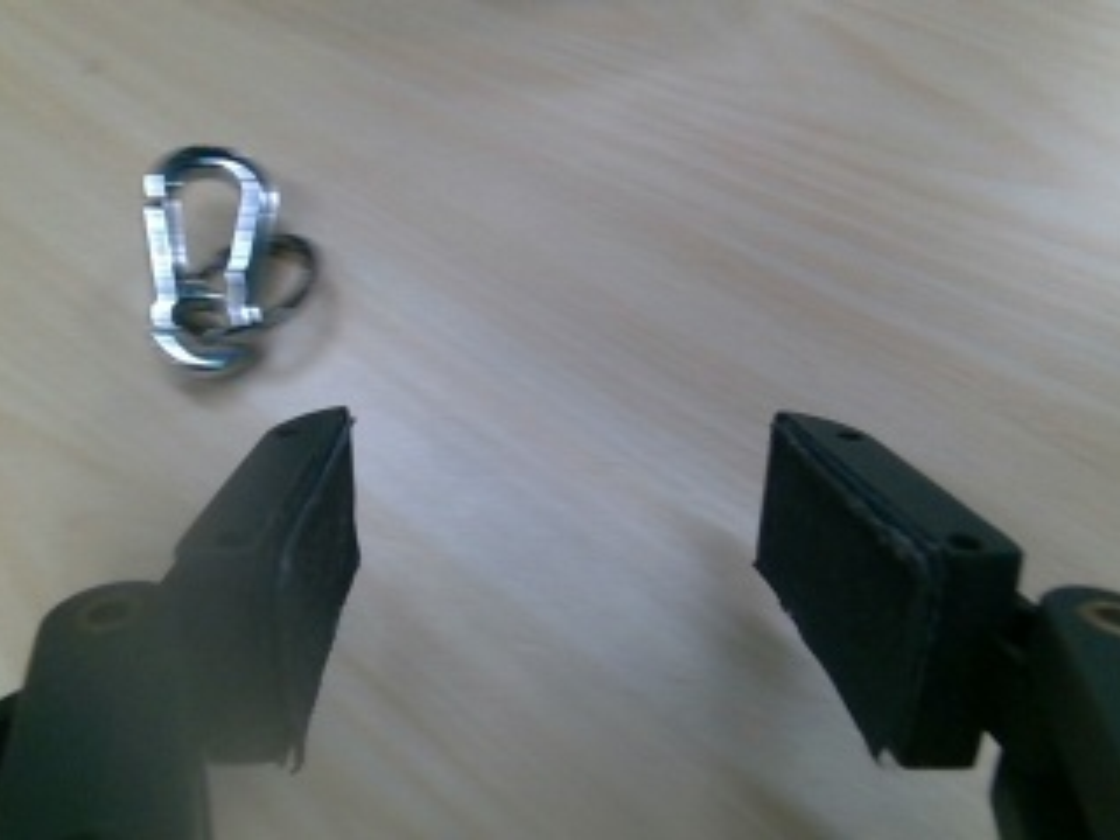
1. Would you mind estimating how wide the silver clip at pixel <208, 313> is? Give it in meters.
Around 0.032m, I'd say.
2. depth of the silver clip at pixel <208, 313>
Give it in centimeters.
About 15.4cm from the camera.
